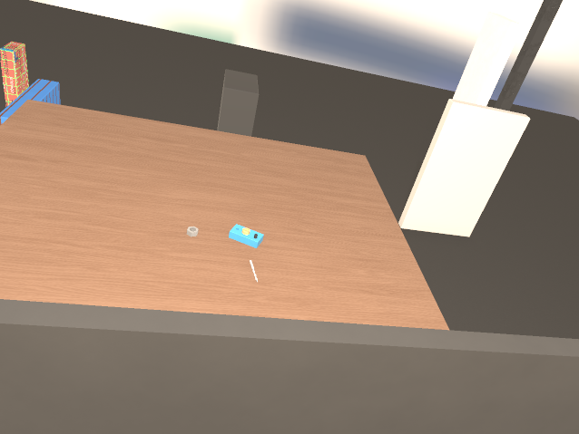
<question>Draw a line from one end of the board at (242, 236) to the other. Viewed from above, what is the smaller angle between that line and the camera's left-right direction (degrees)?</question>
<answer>20 deg</answer>
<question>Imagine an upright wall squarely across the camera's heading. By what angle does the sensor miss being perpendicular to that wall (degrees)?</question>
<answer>57 deg</answer>
